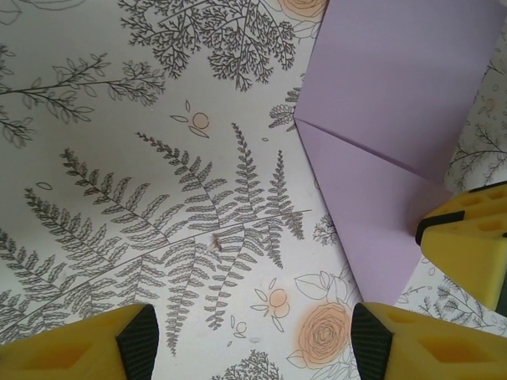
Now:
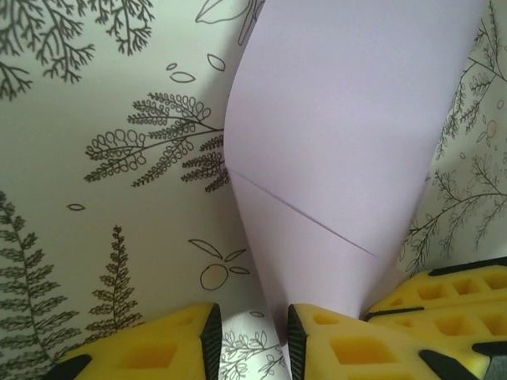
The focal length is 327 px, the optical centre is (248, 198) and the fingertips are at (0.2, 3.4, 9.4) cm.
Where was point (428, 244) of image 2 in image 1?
[445, 181]
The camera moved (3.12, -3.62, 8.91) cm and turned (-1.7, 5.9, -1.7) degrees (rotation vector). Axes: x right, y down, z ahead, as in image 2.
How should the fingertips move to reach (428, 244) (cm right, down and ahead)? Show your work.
In image 1: (445, 181)
Lens distortion: small
Without the rotation = (445, 181) rotated by (1.7, -5.9, 1.7) degrees = (402, 177)
Parallax in y = 177 − 244 = -67 px
Pixels from centre = 177 − 198 = -21 px
Depth = (focal length × move down − pixels from centre × move ahead) ÷ parallax = (327 × (-3.62) − (-21) × 8.91) ÷ (-67) = (-1183.74 − (-187.11)) ÷ (-67) = -996.63 ÷ (-67) = 14.9 cm
Right of the camera ≈ 8.4 cm
Down from the camera ≈ 2.1 cm
From the fingertips = (right, down, depth) − fingertips = (8.4, 2.1, 14.9) − (0.2, 3.4, 9.4) = (8.2, -1.3, 5.5) cm
Is that point where the fingertips would close? no
